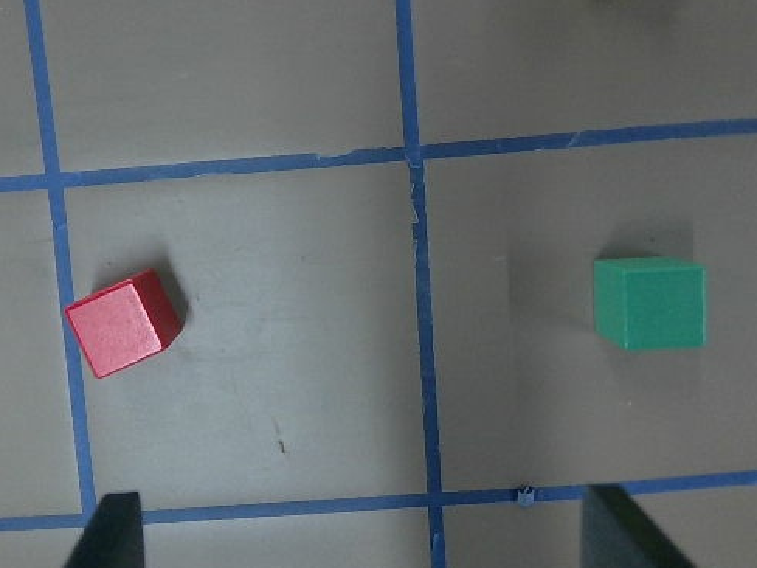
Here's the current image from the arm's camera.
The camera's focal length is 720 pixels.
If the box drawn around the red block at (123, 322) is expanded until it covers the green block at (649, 304) too, which vertical edge of the box stays where it was, the right or left one?
=> Left.
Would a person facing the camera need to reach to their left to get the red block at (123, 322)?
=> No.
In the camera's view, which way, right or left, should the green block at (649, 304) be pushed to move it toward the gripper?
=> Left.
